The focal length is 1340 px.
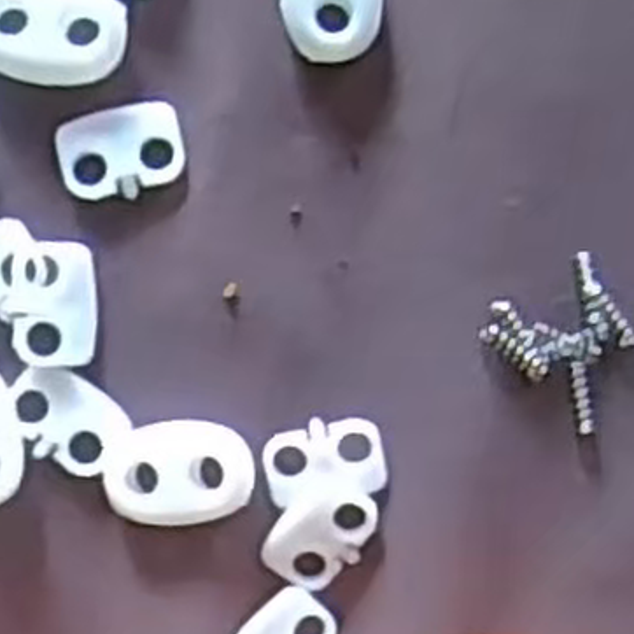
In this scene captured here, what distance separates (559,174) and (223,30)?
0.056m

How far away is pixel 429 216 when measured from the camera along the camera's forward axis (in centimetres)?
20.8

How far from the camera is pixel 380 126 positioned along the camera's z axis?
0.685ft

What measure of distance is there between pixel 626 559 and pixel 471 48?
0.084 m

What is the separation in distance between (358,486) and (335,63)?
6.4 centimetres

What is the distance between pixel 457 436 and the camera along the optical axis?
8.09 inches

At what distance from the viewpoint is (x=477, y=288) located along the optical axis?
8.17 inches

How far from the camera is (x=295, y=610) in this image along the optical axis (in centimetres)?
20.6

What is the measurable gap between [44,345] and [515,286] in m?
0.072

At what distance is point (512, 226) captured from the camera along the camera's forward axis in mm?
208

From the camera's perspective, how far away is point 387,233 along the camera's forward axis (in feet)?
0.683

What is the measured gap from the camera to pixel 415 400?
0.206 metres

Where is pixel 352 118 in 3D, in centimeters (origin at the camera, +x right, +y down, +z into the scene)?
(0.6, -3.0, 20.9)

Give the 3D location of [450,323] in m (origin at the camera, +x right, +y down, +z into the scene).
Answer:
(0.021, 0.001, 0.207)

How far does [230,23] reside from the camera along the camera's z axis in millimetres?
209

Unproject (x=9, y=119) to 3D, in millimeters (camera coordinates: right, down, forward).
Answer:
(-46, -29, 207)
